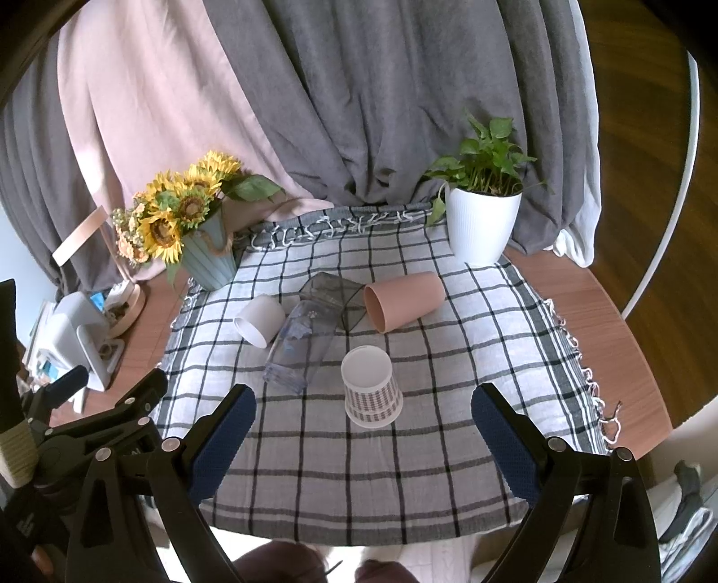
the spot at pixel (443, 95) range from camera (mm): 403
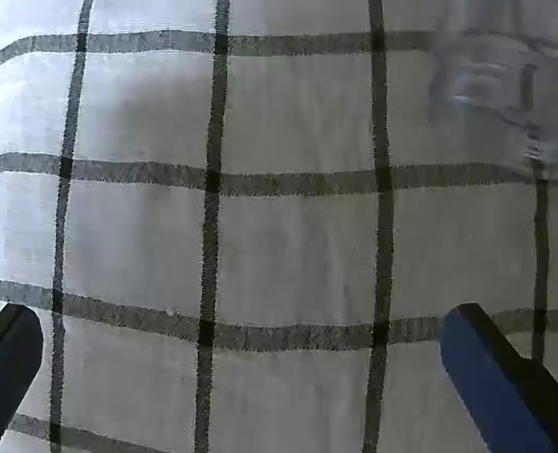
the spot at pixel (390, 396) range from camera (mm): 159
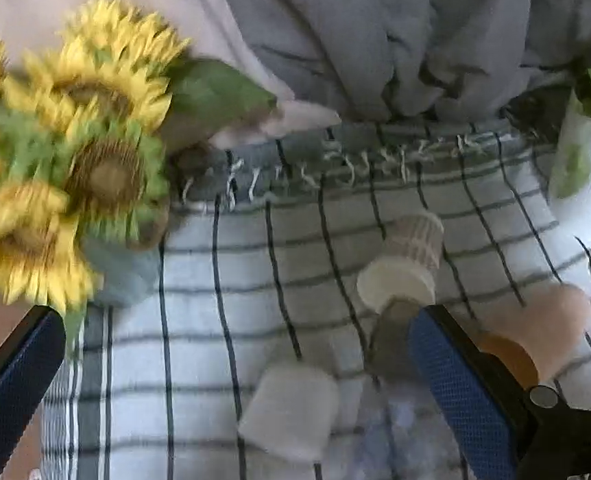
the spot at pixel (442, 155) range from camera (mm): 507
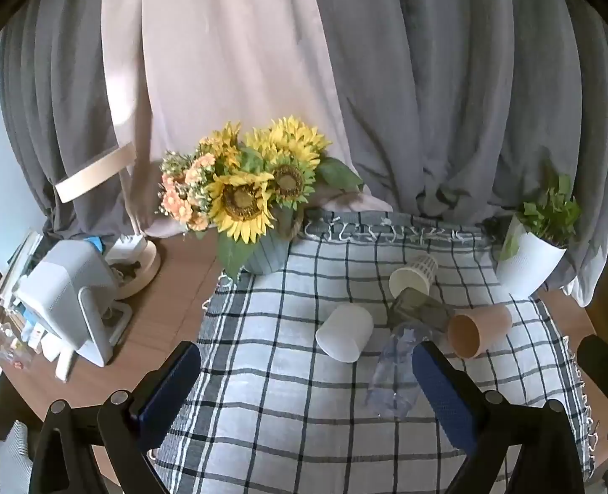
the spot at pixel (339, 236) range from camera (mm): 568
